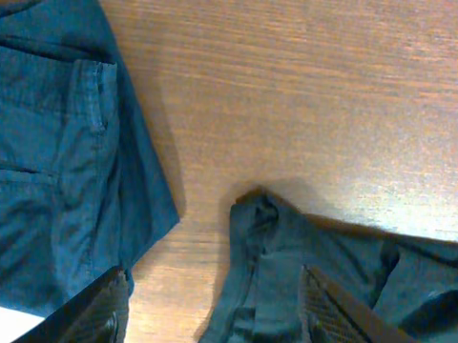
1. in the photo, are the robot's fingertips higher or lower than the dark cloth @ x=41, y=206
The robot's fingertips are lower in the photo.
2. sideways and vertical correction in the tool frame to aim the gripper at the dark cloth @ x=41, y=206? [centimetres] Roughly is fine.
Shift 15 cm left and 7 cm down.
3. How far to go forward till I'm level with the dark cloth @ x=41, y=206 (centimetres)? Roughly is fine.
16 cm from the fingertips.
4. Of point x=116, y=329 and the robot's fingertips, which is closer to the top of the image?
The robot's fingertips are closer to the top edge than point x=116, y=329.
